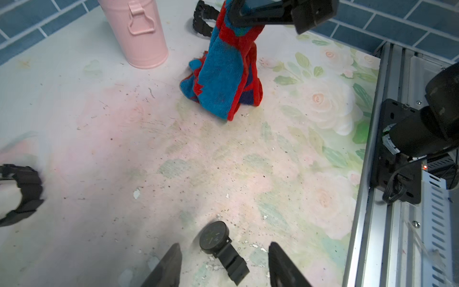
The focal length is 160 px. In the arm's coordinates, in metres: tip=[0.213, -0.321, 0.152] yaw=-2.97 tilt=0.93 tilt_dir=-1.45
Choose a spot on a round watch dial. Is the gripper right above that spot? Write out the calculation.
Round watch dial: pixel (214, 235)
Going straight down, the gripper lands at: (218, 242)
Gap right in the image ≈ -0.005 m
Gap up in the image ≈ 0.007 m
Image right, in the arm's axes = (cos(yaw), sin(yaw)) = (cos(-2.97), sin(-2.97)) = (-0.985, -0.171)
Image up, in the arm's axes = (-sin(yaw), cos(yaw)) = (0.171, -0.985)
Move = gap right × image right + gap up × image up = -0.005 × (-0.985, -0.171) + 0.007 × (0.171, -0.985) = (0.006, -0.006) m
Target = tip + move = (0.213, -0.321) + (0.006, -0.006) = (0.219, -0.327) m
Distance to move = √(0.006² + (-0.006)²) = 0.008 m
Lined up (within 0.02 m)? 0.008 < 0.02, so yes
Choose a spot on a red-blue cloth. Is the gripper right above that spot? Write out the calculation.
Red-blue cloth: pixel (222, 85)
Going straight down, the gripper lands at: (218, 242)
Gap right in the image ≈ 0.001 m
Gap up in the image ≈ 0.196 m
Image right, in the arm's axes = (cos(yaw), sin(yaw)) = (cos(-2.97), sin(-2.97)) = (-0.985, -0.171)
Image up, in the arm's axes = (-sin(yaw), cos(yaw)) = (0.171, -0.985)
Move = gap right × image right + gap up × image up = 0.001 × (-0.985, -0.171) + 0.196 × (0.171, -0.985) = (0.033, -0.193) m
Target = tip + move = (0.213, -0.321) + (0.033, -0.193) = (0.246, -0.514) m
Distance to move = √(0.033² + (-0.193)²) = 0.196 m
Lined up (within 0.02 m)? 0.196 ≥ 0.02, so no
